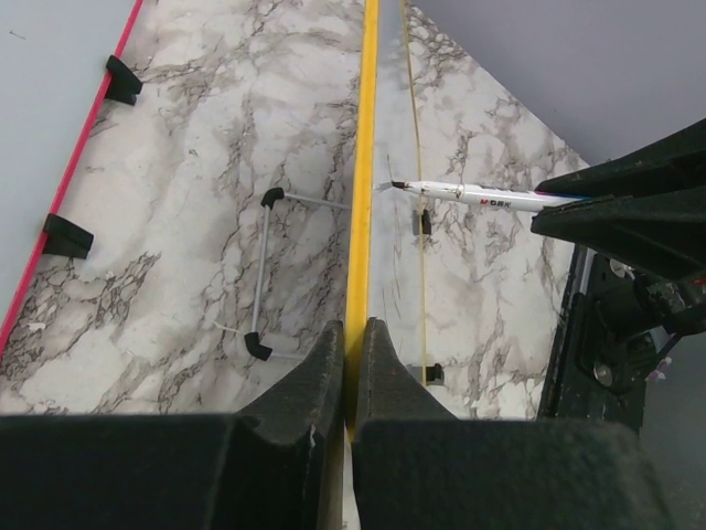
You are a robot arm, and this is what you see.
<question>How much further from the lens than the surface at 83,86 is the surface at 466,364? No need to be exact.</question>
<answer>The additional distance from the camera to the surface at 466,364, beyond the surface at 83,86, is 11 cm.</answer>
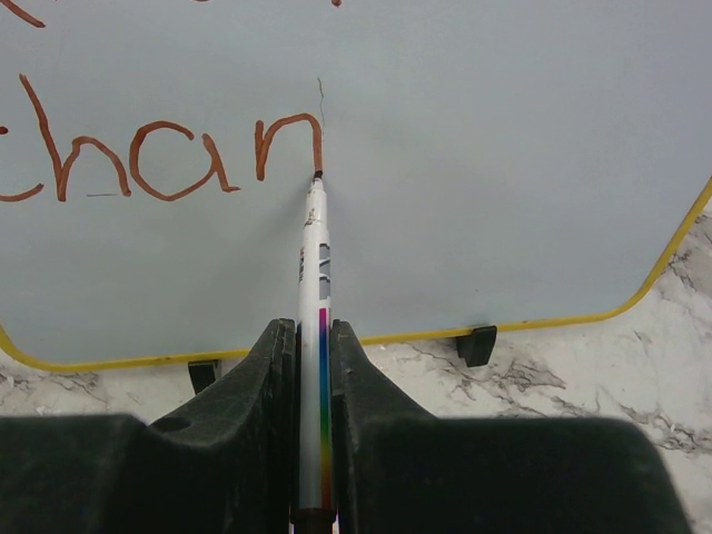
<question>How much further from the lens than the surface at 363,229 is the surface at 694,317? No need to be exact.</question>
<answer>The additional distance from the camera to the surface at 694,317, beyond the surface at 363,229, is 12 cm.</answer>
